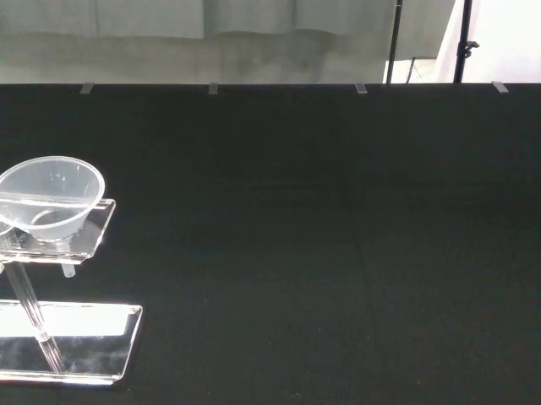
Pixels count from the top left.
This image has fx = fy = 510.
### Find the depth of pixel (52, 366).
0.550 metres.

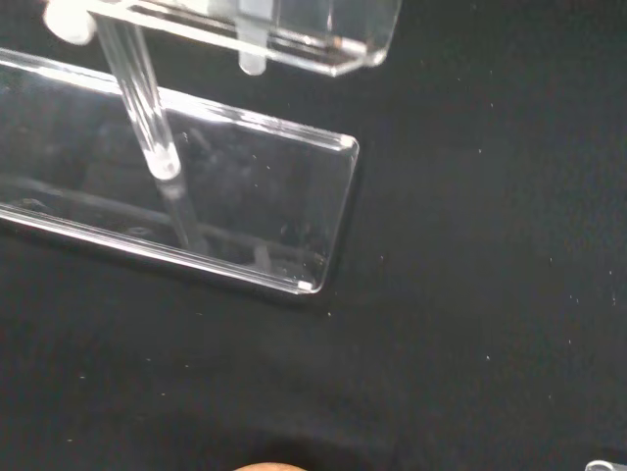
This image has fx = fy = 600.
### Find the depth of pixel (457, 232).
0.329 metres.

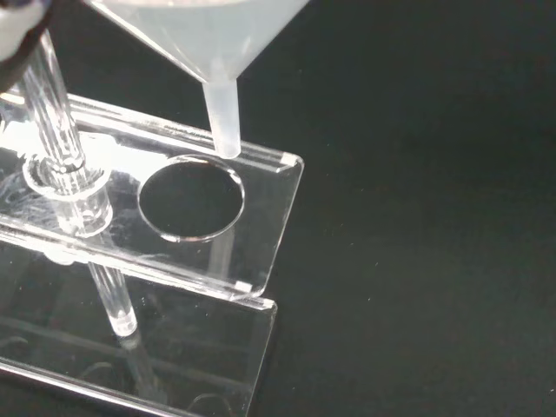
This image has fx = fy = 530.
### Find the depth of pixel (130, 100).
0.520 metres.

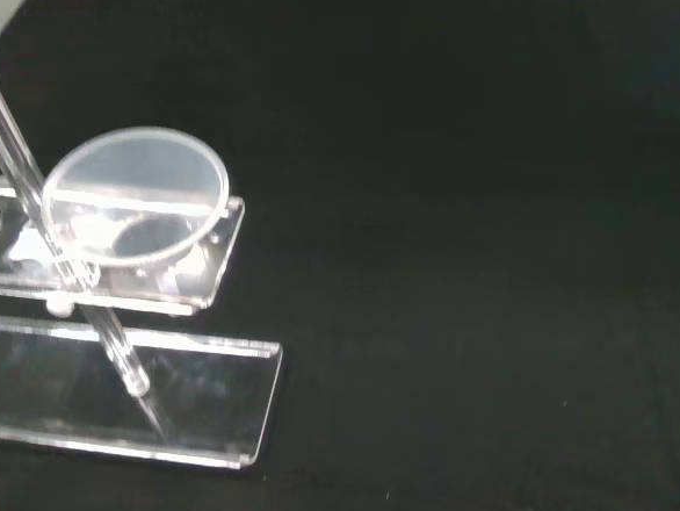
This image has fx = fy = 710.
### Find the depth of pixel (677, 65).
0.749 metres.

